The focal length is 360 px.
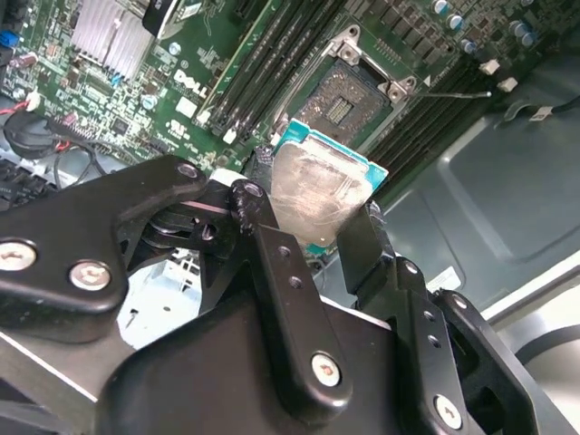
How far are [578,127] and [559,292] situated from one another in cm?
10.2

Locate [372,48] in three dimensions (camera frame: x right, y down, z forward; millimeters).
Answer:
(59, -116, 248)

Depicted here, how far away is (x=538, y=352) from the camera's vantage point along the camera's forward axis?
12.29 inches

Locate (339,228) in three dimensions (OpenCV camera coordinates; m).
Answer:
(0.022, 0.006, 0.155)

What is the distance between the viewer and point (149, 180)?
92mm

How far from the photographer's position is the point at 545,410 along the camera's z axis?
85 mm

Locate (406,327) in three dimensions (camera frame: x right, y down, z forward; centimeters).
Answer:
(2.9, 2.7, 8.7)

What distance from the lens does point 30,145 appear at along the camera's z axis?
0.281m

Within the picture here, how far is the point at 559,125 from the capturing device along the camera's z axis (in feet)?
0.715

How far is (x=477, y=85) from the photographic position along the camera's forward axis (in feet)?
0.851

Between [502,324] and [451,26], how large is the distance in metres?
0.187

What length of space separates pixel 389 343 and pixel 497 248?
0.158 m

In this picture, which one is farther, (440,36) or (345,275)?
(440,36)

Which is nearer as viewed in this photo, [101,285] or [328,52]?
[101,285]

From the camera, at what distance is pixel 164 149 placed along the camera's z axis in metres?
0.296

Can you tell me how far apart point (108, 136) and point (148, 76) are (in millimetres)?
64

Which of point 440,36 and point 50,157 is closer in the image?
point 440,36

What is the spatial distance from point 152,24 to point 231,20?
0.242 ft

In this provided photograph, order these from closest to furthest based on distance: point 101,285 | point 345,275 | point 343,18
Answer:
point 101,285 < point 345,275 < point 343,18

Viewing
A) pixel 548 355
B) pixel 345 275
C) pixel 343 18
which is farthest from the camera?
pixel 548 355

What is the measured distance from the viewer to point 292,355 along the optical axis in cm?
6.1

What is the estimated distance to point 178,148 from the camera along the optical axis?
29.5 cm

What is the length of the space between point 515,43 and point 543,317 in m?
0.237
